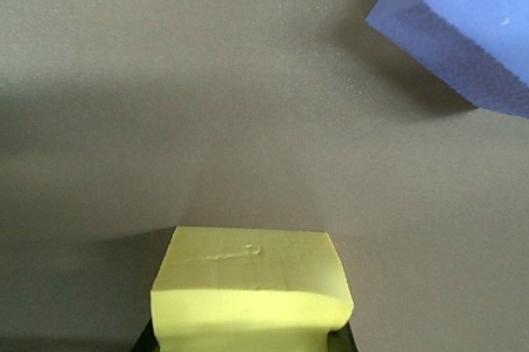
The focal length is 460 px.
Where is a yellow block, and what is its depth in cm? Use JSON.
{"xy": [248, 300], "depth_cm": 13.3}
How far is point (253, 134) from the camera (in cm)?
18.1
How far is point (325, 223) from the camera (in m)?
0.191
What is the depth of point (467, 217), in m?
0.195
